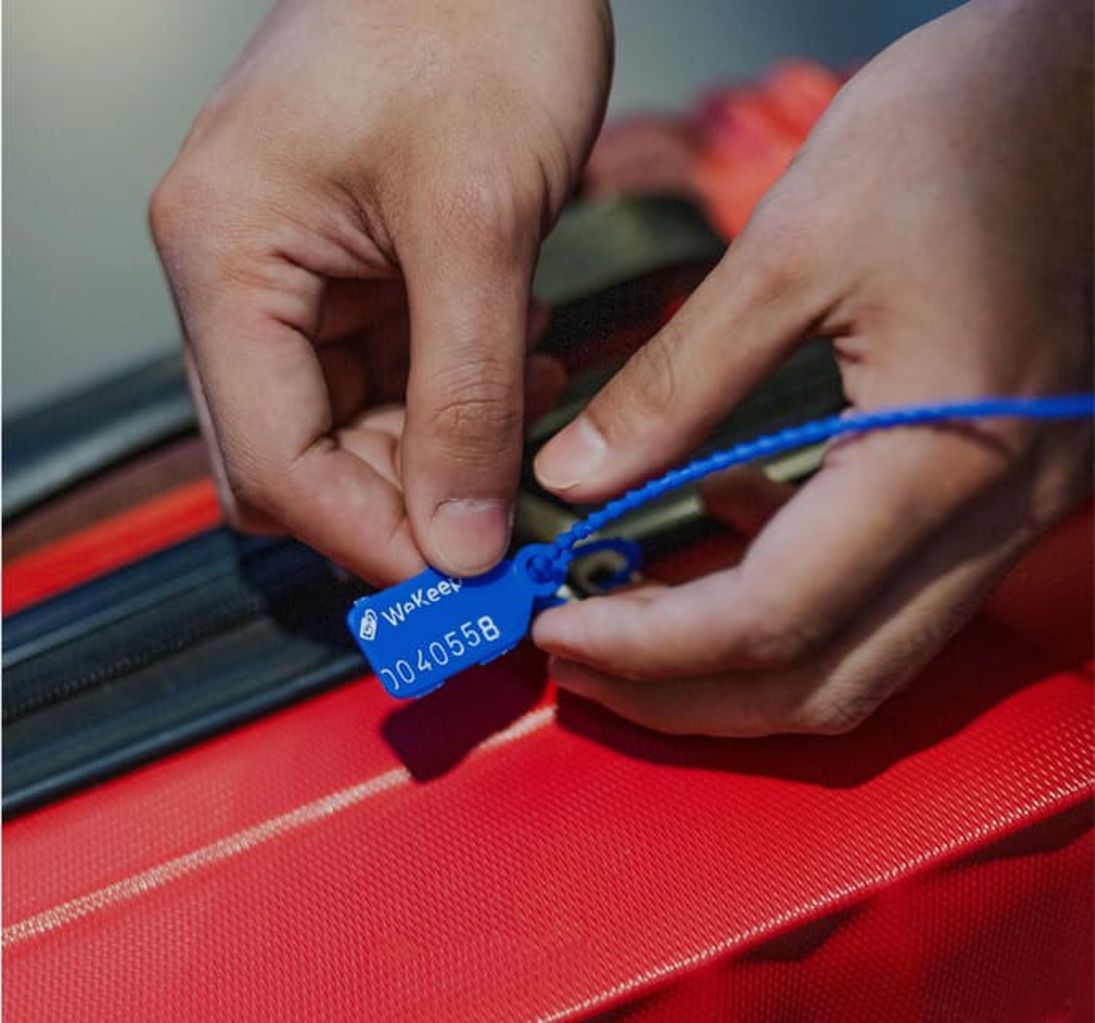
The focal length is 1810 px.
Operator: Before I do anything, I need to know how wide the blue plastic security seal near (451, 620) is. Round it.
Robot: 2cm
